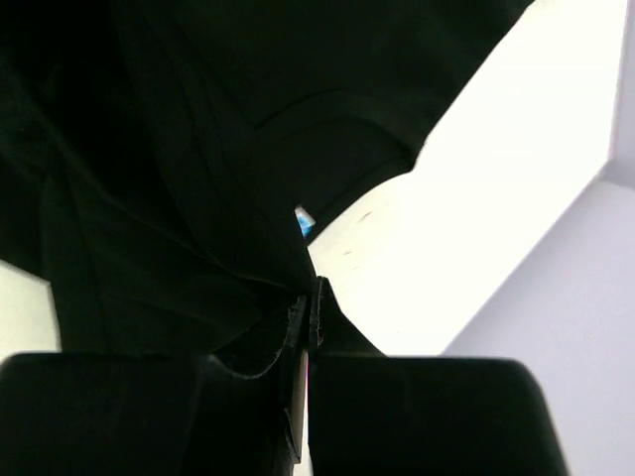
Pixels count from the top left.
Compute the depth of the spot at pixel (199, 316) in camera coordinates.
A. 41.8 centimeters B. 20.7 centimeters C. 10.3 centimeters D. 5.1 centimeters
B.
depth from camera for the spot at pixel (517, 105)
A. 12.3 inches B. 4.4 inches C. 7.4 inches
A.
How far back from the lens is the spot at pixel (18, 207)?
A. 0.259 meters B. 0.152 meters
B.
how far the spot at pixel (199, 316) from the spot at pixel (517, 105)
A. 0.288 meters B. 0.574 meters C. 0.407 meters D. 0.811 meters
A.
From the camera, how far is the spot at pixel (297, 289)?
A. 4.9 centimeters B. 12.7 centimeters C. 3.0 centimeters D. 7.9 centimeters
B.
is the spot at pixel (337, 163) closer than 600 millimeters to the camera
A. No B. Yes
B.
